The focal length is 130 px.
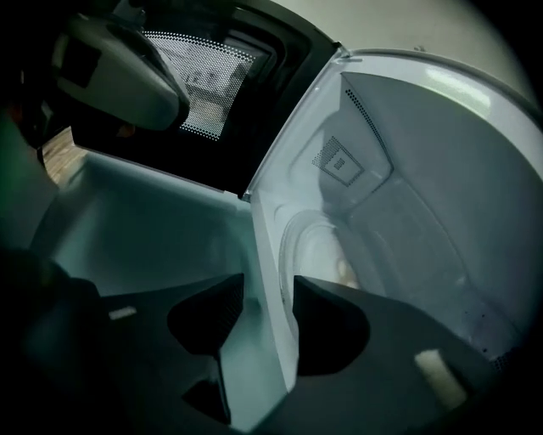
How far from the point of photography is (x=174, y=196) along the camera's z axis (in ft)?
0.548

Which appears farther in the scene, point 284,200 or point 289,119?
point 284,200

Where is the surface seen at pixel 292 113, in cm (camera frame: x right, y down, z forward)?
(2.5, -11.5, 12.2)

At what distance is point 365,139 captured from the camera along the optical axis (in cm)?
16.2

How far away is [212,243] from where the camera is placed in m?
0.163

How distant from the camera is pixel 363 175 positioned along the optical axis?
240mm

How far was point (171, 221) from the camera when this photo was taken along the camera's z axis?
0.483ft

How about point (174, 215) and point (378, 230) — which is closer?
point (174, 215)

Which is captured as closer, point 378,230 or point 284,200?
point 284,200

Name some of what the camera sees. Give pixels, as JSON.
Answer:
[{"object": "glass turntable plate", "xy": [316, 248]}]

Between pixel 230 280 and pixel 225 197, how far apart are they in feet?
0.552

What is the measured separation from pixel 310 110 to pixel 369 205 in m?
0.289

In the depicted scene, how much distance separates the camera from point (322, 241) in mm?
198

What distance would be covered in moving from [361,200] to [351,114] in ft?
0.764

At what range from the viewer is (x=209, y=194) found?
0.204 meters

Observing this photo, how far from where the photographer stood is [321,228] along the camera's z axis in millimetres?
215

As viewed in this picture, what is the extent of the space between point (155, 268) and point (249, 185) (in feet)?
0.550

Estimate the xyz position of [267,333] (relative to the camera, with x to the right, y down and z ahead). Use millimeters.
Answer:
(-3, 136, 117)
